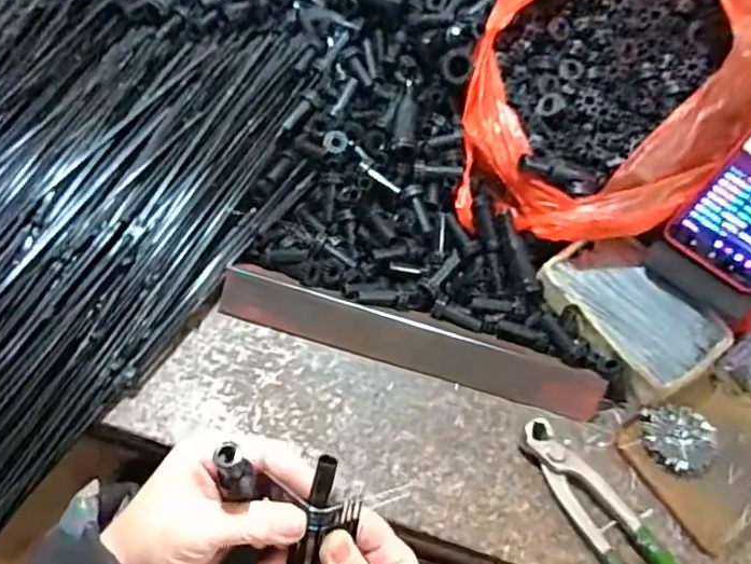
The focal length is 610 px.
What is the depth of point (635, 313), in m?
0.447
